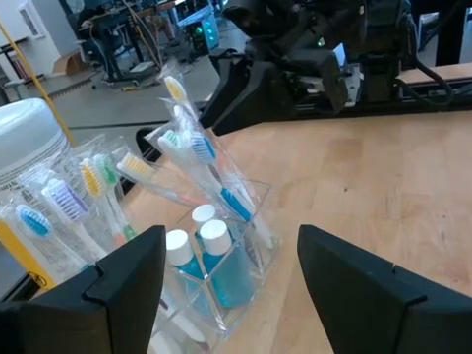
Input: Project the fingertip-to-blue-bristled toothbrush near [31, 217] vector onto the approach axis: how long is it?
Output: About 9.9 centimeters.
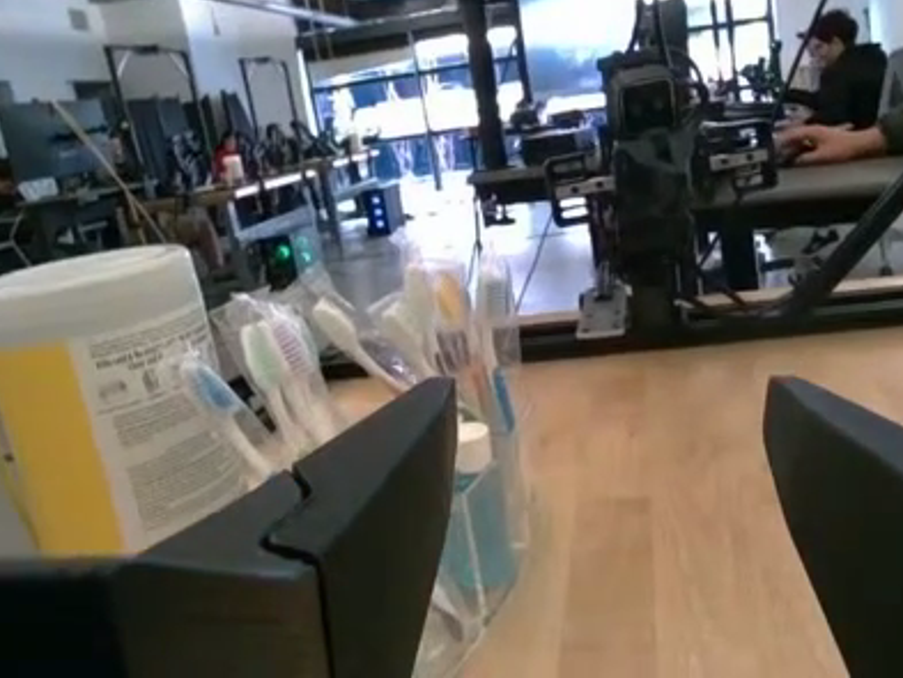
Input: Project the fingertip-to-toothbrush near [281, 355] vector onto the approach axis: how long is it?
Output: About 21.0 centimeters.
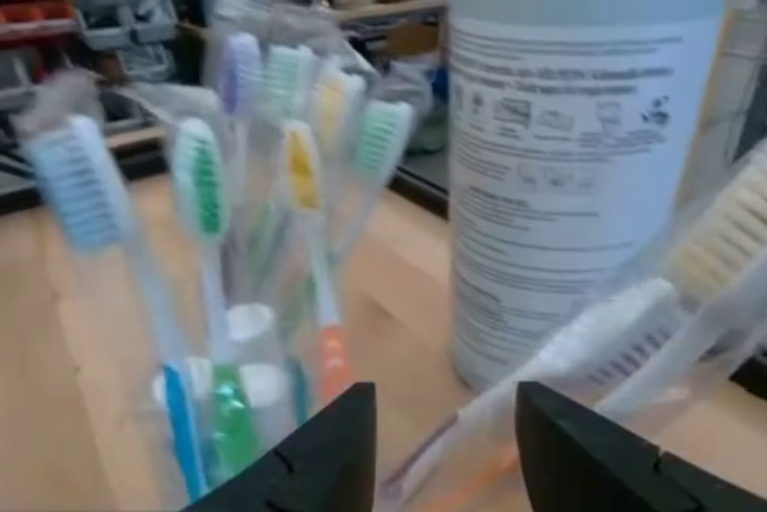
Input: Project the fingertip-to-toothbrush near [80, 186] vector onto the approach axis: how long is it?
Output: About 3.5 centimeters.
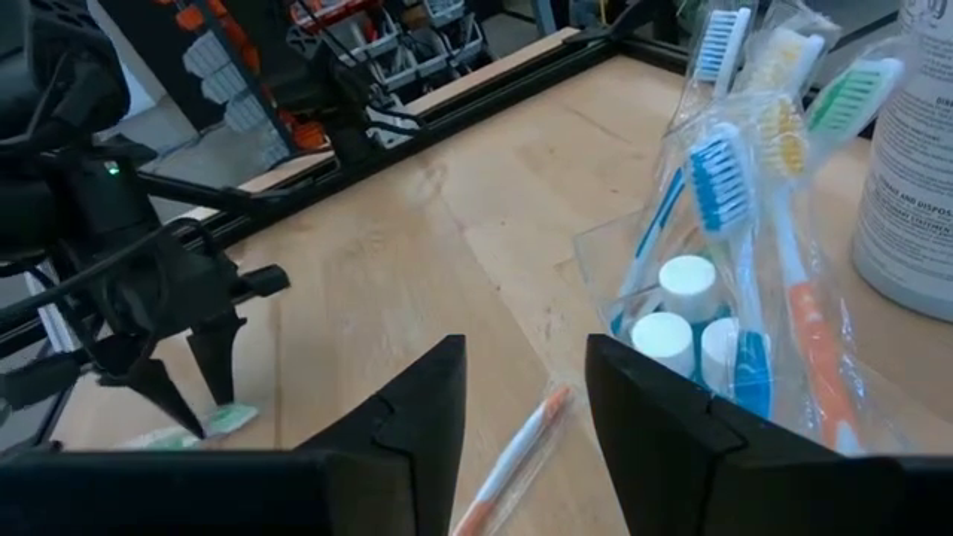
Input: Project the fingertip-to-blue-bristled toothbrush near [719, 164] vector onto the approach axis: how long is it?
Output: About 4.8 centimeters.
